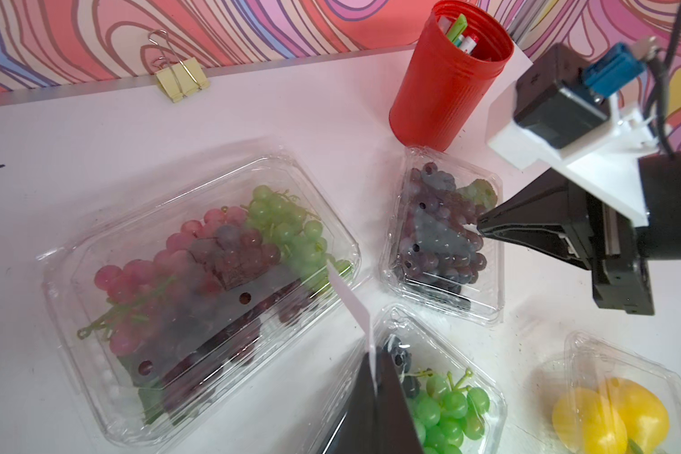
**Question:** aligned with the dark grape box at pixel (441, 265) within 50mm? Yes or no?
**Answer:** No

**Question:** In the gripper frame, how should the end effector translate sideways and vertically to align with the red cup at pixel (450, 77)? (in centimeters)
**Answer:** Right by 9cm, up by 5cm

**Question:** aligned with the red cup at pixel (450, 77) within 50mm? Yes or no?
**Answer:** No

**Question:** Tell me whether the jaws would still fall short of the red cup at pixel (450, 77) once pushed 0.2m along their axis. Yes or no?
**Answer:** Yes

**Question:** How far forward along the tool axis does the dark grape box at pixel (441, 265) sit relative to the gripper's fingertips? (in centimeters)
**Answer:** 18cm

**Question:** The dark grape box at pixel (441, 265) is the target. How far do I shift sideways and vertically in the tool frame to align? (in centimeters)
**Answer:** Right by 6cm, down by 10cm

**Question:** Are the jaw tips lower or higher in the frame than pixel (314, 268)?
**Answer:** Lower

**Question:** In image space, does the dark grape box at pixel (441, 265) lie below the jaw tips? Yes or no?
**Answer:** No

